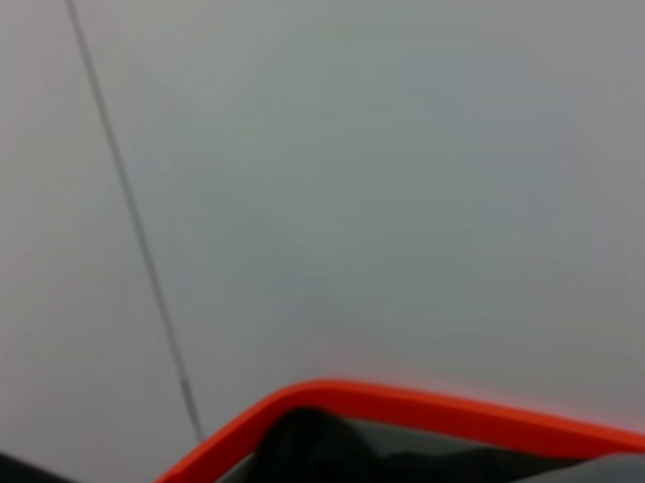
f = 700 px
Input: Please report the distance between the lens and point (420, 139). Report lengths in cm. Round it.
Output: Estimated at 38 centimeters.
